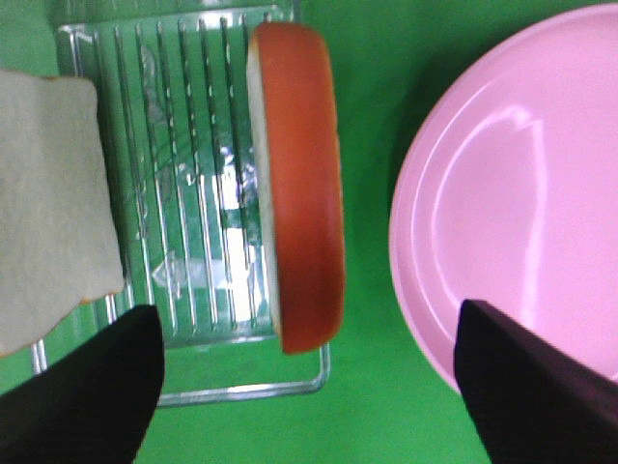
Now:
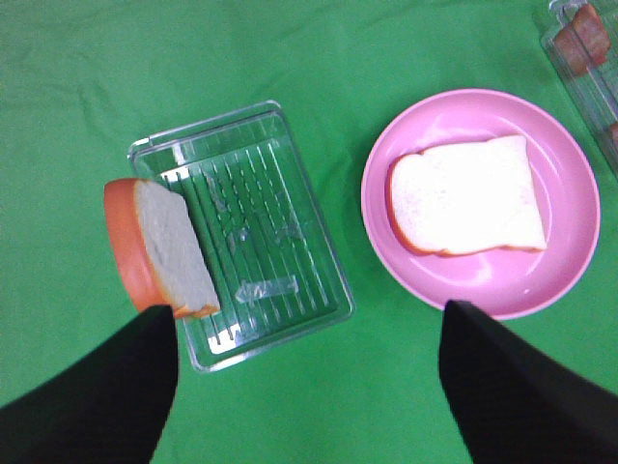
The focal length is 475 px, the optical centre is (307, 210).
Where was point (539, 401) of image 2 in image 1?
on the gripper
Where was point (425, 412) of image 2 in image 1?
out of view
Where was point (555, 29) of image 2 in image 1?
out of view
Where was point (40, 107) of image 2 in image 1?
out of view
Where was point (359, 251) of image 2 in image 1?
[372, 253]
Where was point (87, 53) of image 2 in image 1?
out of view
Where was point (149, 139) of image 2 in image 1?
out of view
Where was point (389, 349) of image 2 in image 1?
[371, 410]
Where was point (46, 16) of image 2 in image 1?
out of view
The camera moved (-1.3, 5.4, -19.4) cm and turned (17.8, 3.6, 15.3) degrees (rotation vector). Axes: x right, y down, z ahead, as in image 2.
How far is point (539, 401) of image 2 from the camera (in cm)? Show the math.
Same point in image 1: it moves with the camera, so can't triangulate
Depth by eye ~ 7.6 cm
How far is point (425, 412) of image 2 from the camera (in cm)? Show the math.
Same point in image 1: out of view, so can't triangulate
Depth by eye ~ 41.1 cm
